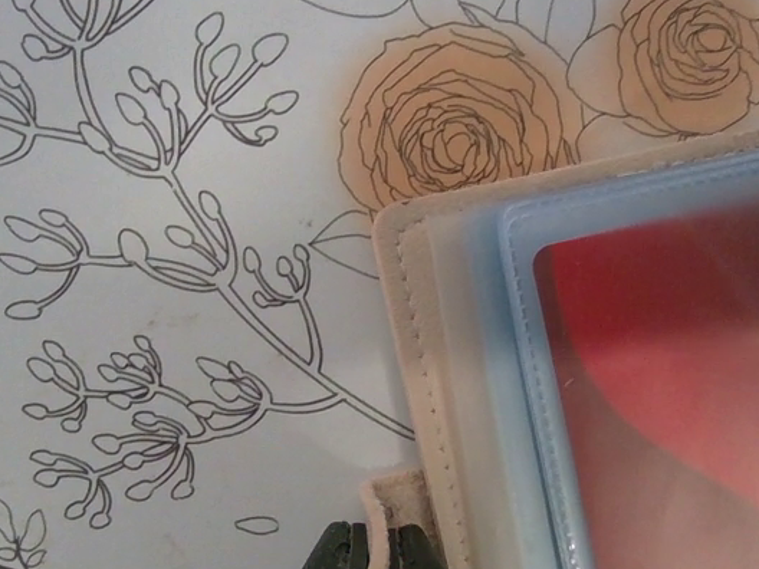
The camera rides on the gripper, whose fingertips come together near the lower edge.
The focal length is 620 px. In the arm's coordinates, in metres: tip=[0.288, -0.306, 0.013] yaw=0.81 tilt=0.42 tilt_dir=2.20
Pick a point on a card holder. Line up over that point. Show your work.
Card holder: at (462, 240)
Spot straight below the gripper: (374, 545)
Offset right in the image ≈ 0.014 m
Offset up in the image ≈ 0.048 m
Image right, in the arm's axes = (cos(yaw), sin(yaw)) = (cos(0.81), sin(0.81)) = (0.689, 0.724)
Image up, in the arm's axes = (-sin(yaw), cos(yaw)) = (-0.724, 0.689)
Move = offset right × image right + offset up × image up = 0.014 × (0.689, 0.724) + 0.048 × (-0.724, 0.689) = (-0.025, 0.043) m
Goal = tip + move = (0.288, -0.306) + (-0.025, 0.043) = (0.263, -0.263) m
Length of the move = √((-0.025)² + 0.043²) = 0.050 m
Lined up already (within 0.02 m)? 0.050 ≥ 0.02, so no
